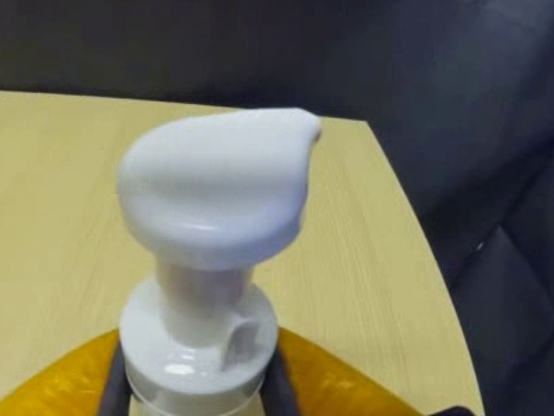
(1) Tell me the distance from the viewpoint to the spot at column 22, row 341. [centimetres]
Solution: 26.4cm, roughly.
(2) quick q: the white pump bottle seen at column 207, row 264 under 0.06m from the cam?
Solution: No.
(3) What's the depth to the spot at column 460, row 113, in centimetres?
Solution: Looks like 69.4cm.
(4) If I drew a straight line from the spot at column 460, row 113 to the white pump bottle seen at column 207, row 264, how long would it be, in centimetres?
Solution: About 71.8cm.
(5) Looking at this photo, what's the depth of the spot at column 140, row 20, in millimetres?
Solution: The spot at column 140, row 20 sits about 528mm away.
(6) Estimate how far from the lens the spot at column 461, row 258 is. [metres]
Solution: Roughly 1.011m from the viewpoint.
